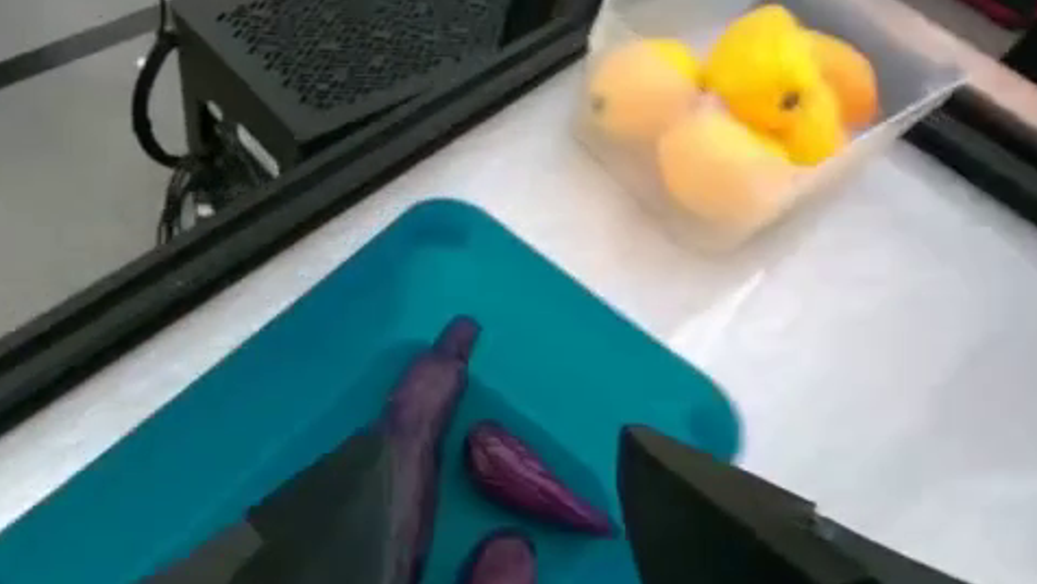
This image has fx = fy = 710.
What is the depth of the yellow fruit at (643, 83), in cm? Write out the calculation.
Real span: about 4.4 cm
Endpoints: (643, 40), (643, 140)
Span in the image = 140 - 40 = 100 px
Distance = focal length * real span / span in the image = 710 * 4.4 / 100 = 31.2 cm
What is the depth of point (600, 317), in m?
0.228
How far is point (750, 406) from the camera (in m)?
0.300
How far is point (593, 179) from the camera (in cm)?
35.6
